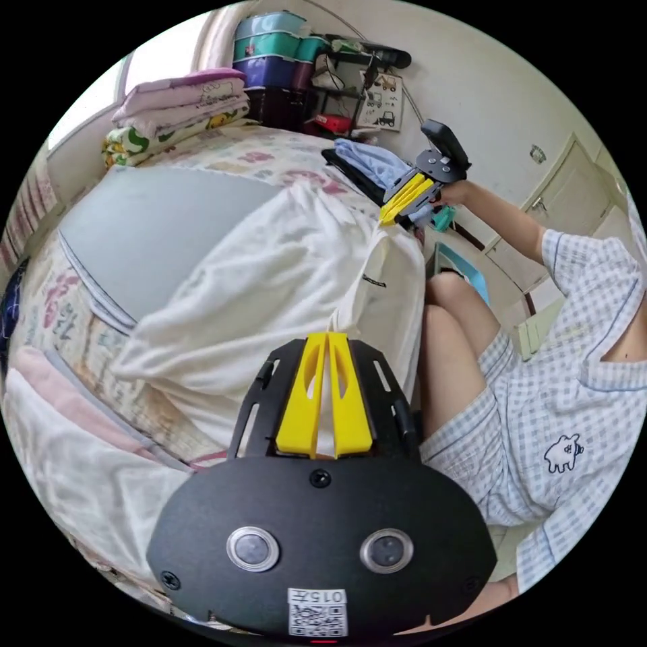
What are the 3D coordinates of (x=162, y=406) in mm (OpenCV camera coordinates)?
(-266, 125, 226)

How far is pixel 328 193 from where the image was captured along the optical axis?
21.96 inches

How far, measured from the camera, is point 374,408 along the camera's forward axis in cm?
7.4

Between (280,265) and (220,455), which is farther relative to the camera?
(280,265)

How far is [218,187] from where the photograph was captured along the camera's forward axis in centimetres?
41.7

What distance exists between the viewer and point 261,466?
4.8cm

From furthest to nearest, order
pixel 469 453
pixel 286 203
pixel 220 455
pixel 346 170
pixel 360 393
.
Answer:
pixel 346 170 → pixel 286 203 → pixel 469 453 → pixel 220 455 → pixel 360 393

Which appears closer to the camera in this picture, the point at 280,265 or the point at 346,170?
the point at 280,265

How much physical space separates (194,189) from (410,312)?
0.701m

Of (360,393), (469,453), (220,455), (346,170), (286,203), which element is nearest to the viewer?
(360,393)

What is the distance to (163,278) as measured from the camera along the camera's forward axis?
27.4 cm

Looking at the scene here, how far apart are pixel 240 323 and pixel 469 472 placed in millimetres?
569

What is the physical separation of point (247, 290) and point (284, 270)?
0.268ft

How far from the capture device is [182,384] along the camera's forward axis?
0.715 feet

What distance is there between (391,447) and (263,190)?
627 mm

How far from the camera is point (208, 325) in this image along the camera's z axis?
10.54 inches

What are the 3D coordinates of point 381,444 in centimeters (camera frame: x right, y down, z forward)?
(2.1, 4.2, 6.1)

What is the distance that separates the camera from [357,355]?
101 mm

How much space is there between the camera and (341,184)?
1.972 feet

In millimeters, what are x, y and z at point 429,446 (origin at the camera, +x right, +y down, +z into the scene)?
(256, 282, 368)

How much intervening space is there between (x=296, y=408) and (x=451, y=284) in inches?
23.16

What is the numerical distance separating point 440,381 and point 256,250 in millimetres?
484

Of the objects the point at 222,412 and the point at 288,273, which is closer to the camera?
the point at 222,412
